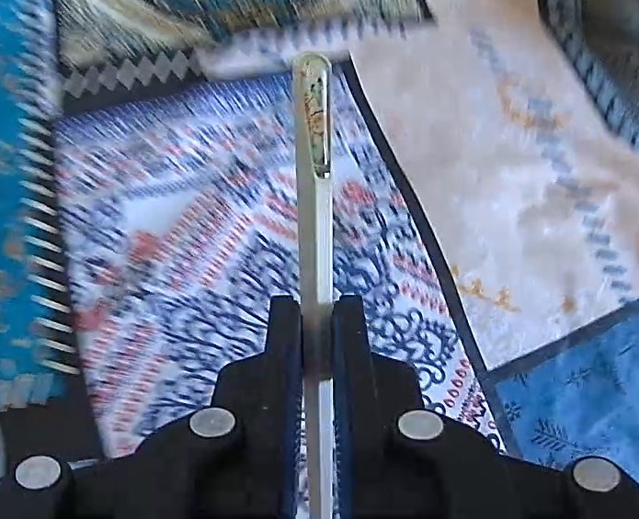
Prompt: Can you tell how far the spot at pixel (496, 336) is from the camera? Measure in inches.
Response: Roughly 10.3 in from the viewpoint.

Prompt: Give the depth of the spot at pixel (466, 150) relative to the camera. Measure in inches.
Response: It's 11.9 in away.

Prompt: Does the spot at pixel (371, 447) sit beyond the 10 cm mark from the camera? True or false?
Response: False.

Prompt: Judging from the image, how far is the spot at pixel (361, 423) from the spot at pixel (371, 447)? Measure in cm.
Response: About 0.5 cm apart.

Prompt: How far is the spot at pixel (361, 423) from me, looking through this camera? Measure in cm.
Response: 8.3 cm from the camera.

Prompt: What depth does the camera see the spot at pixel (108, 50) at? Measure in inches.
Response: Looks like 11.6 in.

